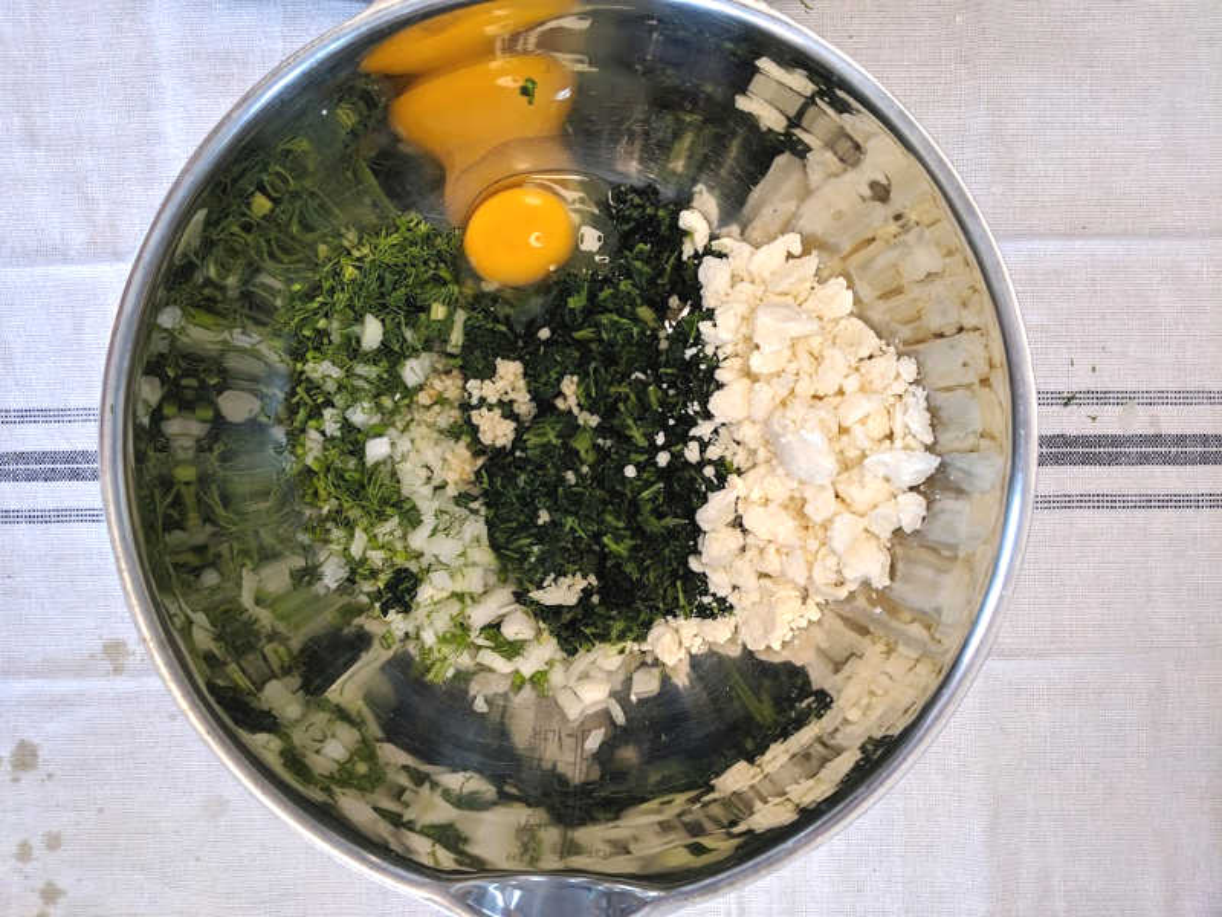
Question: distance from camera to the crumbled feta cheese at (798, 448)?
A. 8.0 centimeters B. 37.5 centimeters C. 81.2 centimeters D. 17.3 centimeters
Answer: B

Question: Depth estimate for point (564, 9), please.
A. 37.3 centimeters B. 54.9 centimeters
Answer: A

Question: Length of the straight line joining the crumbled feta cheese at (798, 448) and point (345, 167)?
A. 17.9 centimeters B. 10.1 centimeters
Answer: A

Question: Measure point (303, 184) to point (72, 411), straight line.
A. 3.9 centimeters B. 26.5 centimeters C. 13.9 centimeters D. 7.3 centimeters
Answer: C

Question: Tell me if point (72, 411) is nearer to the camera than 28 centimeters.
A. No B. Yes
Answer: A

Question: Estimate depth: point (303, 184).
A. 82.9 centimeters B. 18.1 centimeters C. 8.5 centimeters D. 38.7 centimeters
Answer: D

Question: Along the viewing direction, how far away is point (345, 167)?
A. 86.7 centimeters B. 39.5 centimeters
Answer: B

